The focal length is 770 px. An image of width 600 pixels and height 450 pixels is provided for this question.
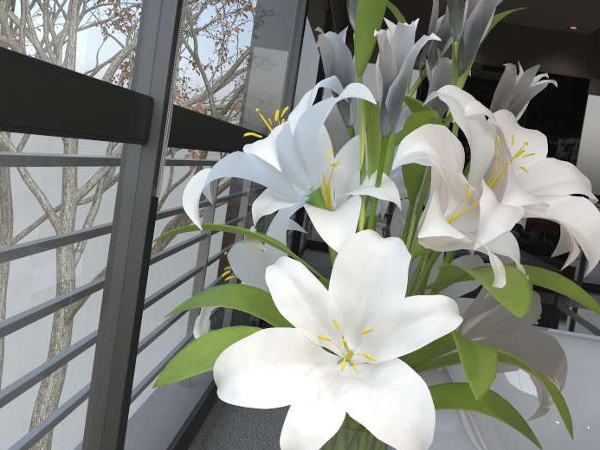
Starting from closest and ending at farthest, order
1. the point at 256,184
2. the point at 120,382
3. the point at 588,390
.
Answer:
the point at 120,382 < the point at 588,390 < the point at 256,184

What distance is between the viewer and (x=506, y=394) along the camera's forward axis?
2.72 m

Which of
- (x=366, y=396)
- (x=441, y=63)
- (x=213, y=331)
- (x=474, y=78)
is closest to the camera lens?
(x=366, y=396)

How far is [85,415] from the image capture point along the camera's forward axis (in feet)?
5.58

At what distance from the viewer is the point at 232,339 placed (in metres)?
0.73

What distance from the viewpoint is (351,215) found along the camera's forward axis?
74cm

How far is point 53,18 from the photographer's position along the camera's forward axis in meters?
14.8

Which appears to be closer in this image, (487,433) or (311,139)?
(311,139)

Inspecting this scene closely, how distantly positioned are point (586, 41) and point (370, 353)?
12.2 feet

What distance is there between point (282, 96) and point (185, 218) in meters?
2.35

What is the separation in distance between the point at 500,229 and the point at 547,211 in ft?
0.32

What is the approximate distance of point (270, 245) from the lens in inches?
31.2

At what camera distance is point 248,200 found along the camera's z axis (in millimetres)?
4807

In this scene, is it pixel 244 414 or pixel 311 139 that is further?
pixel 244 414

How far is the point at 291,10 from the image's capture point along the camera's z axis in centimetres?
555

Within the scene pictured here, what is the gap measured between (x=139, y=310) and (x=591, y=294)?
124 inches

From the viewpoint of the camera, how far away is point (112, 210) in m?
1.85

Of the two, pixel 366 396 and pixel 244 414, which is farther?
pixel 244 414

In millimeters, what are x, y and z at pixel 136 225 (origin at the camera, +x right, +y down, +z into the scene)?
(-321, 1, 1510)

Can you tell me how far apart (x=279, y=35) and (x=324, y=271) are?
1.85m

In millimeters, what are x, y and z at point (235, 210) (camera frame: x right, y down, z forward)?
(-378, -85, 4534)

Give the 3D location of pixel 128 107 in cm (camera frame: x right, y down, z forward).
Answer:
(-30, -20, 133)

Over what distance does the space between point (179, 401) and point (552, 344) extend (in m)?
2.81
